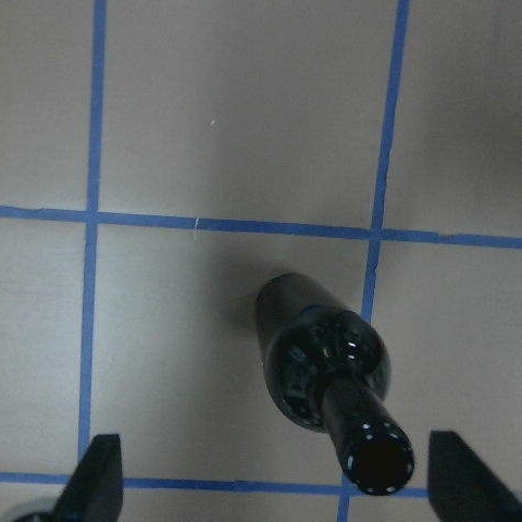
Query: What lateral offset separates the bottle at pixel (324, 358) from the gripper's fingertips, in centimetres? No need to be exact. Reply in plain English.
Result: The lateral move that lines the hand up with the bottle at pixel (324, 358) is 4 centimetres right.
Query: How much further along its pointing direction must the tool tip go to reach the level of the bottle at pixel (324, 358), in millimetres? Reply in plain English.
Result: In the pointing direction, the distance still to close between the jaws and the bottle at pixel (324, 358) is 103 millimetres.
